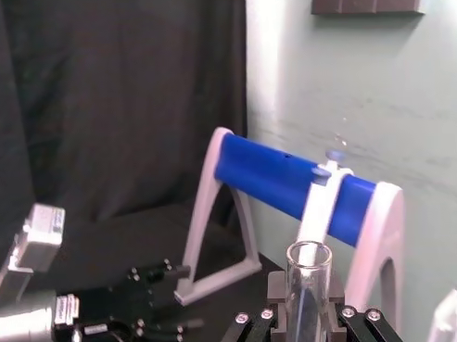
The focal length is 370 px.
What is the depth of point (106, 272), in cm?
64.0
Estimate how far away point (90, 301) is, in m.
0.393
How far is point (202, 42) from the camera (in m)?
0.826
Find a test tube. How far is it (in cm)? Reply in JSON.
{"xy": [307, 280], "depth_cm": 13.2}
